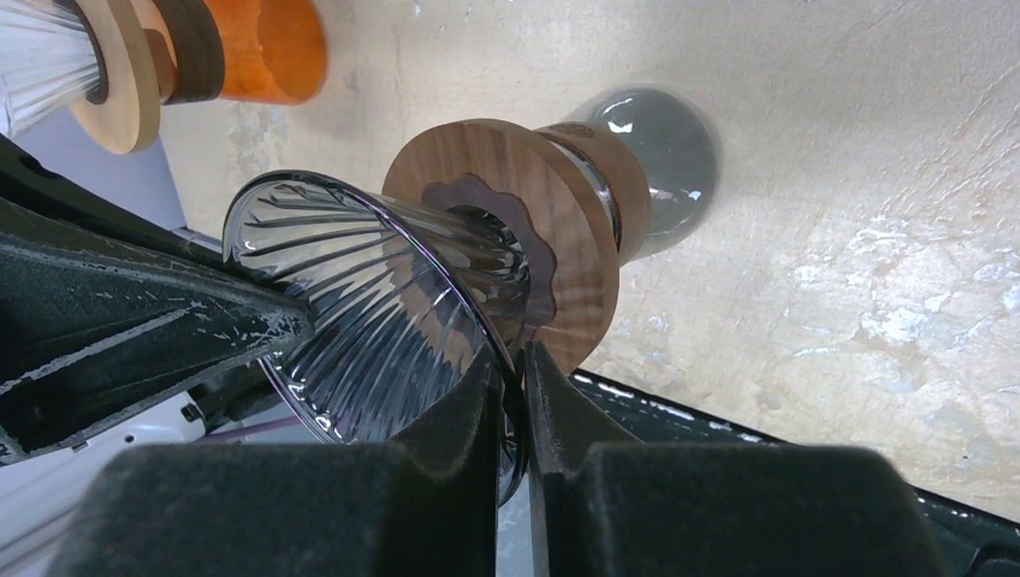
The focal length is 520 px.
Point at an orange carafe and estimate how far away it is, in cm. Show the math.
Pixel: (271, 29)
Edge pixels: (224, 52), (326, 52)
Size in pixels = 326 - 224 = 102 px
Physical size ≈ 7.1 cm
Depth = focal length * physical size / size in pixels = 520 * 7.1 / 102 = 36.2 cm
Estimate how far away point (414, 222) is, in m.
0.145
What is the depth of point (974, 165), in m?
0.209
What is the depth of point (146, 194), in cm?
61.5
